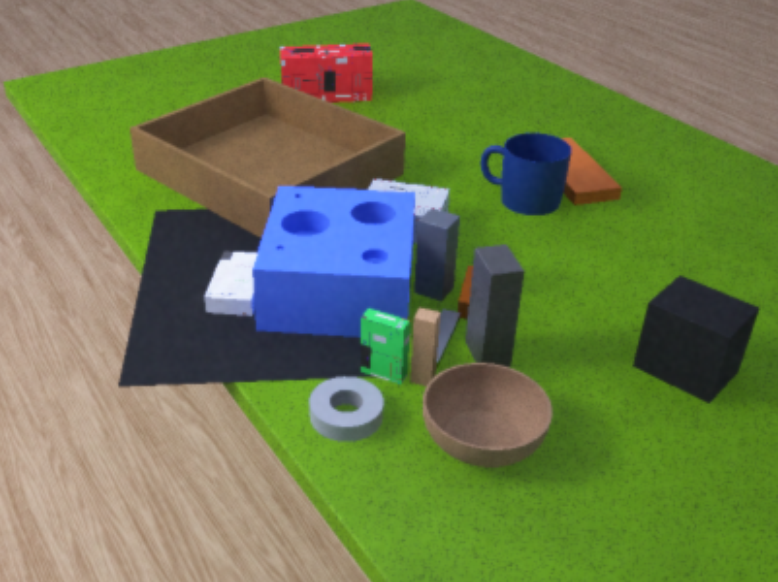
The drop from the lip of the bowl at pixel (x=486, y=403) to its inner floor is 4 centimetres.
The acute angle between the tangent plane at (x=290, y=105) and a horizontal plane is 90°.
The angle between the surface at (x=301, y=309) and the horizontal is 90°.
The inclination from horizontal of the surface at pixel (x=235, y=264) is 0°.
